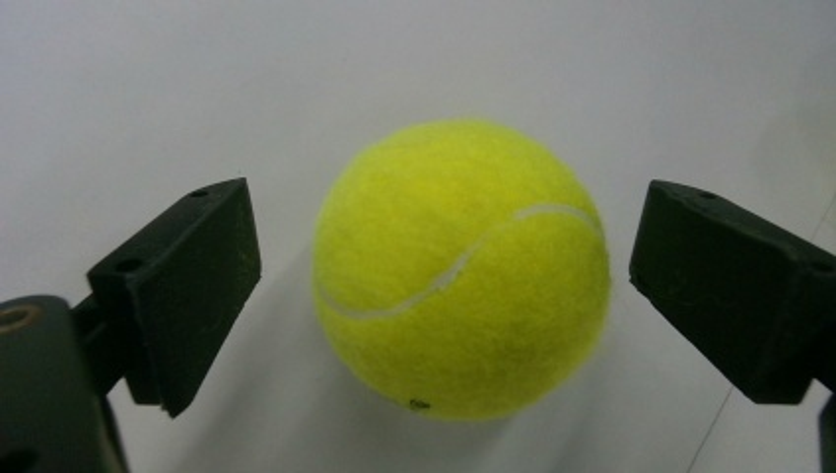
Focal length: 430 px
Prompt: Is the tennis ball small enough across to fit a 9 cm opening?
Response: Yes.

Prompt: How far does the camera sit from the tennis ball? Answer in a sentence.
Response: Seen from the camera, the tennis ball lies at a depth of 6.8 cm.

